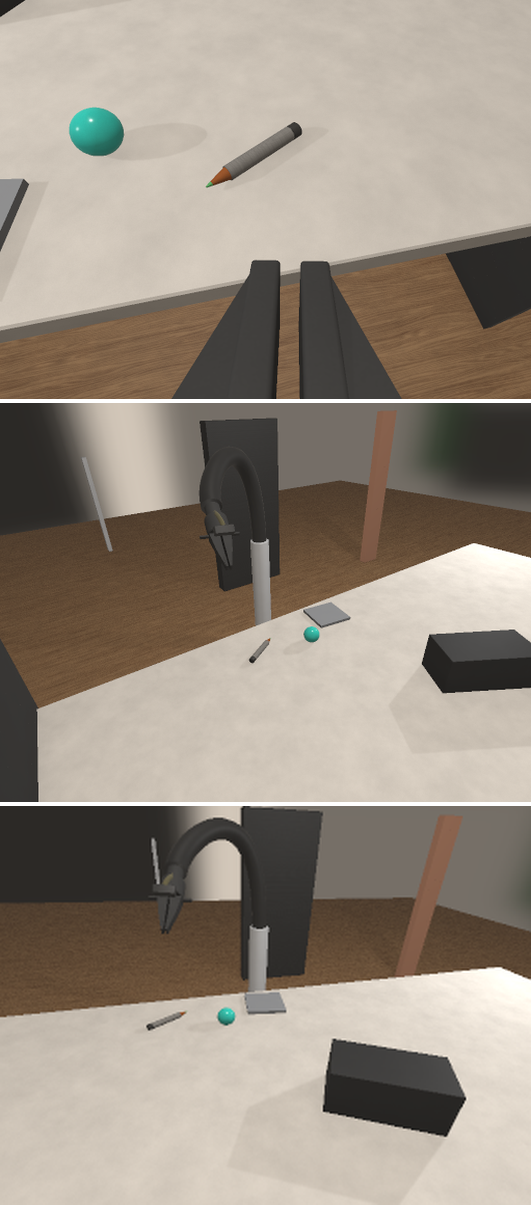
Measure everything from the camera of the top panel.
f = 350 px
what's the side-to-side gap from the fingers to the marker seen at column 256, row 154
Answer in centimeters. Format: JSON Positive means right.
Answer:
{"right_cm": -3.2}
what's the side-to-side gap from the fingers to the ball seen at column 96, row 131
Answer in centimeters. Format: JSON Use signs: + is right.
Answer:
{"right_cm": -16.4}
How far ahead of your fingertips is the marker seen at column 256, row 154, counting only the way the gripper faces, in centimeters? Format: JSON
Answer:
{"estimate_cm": 23.1}
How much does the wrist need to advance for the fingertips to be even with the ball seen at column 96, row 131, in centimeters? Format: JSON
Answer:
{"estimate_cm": 21.5}
